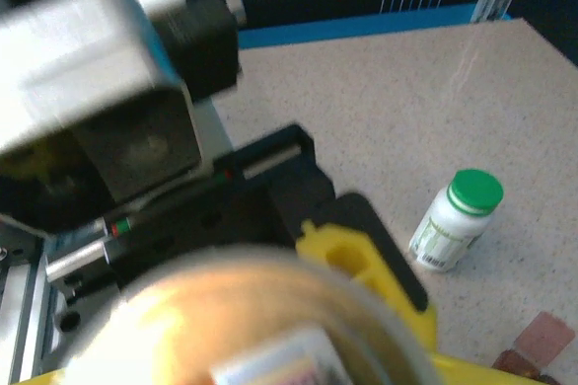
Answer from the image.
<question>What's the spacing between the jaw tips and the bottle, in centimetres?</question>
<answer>27.7</answer>
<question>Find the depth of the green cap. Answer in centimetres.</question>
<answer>30.7</answer>
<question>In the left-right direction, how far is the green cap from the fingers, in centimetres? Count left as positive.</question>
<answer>-16.7</answer>
